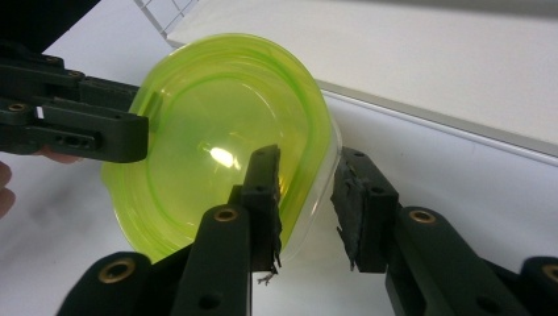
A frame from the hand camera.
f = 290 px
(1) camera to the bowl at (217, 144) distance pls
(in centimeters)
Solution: roughly 13.1 centimeters
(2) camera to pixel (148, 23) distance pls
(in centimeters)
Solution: roughly 32.8 centimeters
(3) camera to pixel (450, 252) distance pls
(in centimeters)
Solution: roughly 5.8 centimeters
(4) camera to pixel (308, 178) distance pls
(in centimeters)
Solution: roughly 9.4 centimeters
